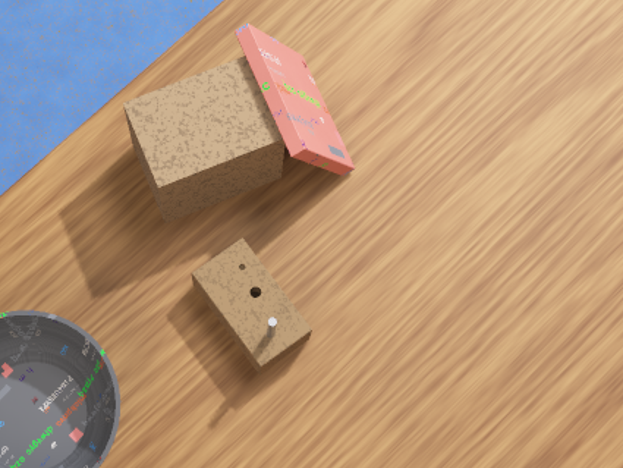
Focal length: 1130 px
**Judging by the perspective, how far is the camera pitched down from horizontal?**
About 73 deg

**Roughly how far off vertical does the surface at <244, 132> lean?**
About 90 deg

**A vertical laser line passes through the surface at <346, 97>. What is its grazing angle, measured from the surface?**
About 90 deg

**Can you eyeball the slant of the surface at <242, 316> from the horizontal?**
About 0 deg

